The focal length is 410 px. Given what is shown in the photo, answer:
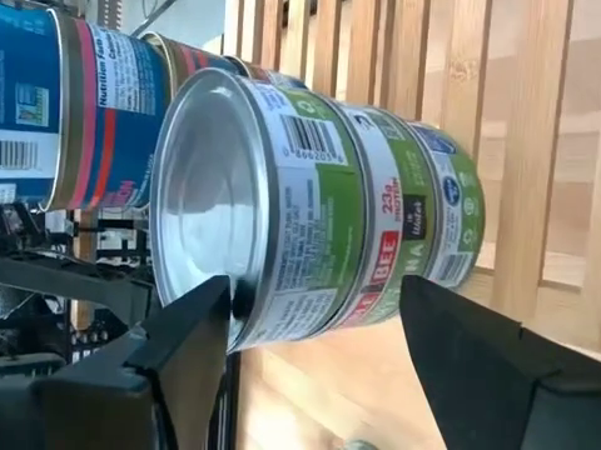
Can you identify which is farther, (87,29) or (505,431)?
(87,29)

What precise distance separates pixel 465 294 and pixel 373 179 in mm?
78

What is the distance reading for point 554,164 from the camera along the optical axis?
0.139 meters

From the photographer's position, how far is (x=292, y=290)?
10.6 cm

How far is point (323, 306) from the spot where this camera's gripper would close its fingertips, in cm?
0.7

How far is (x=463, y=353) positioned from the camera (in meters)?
0.080

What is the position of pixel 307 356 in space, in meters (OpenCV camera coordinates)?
(0.008, 0.162, 0.502)

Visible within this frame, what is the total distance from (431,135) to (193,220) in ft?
0.289

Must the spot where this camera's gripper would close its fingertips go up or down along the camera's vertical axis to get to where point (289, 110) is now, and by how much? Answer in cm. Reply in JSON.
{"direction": "up", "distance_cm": 4.9}

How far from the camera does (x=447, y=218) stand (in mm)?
133

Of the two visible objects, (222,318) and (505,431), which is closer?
(505,431)

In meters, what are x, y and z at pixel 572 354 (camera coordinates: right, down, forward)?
(0.043, 0.021, 0.066)

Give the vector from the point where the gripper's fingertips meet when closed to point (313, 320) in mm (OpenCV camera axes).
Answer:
(-1, 9, 7)

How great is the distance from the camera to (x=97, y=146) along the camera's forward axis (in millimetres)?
151

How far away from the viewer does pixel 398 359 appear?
1.297 ft

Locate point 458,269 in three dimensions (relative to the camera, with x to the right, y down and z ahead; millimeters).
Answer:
(55, 15, 145)

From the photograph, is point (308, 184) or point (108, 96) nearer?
point (308, 184)

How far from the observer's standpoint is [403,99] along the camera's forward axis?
178 millimetres

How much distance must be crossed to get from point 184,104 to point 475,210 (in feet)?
0.343

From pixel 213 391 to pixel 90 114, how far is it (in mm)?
114

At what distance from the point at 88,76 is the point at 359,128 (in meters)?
0.101

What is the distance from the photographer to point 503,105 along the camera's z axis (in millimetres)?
150

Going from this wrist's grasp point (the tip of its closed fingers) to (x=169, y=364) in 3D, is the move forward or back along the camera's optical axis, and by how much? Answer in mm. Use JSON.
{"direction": "back", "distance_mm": 48}

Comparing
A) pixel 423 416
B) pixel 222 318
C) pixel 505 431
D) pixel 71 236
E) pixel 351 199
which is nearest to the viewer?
pixel 505 431

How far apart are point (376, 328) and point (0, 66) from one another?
37.2 centimetres

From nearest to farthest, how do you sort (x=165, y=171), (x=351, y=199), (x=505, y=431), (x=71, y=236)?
(x=505, y=431), (x=351, y=199), (x=165, y=171), (x=71, y=236)

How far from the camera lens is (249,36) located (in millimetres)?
277
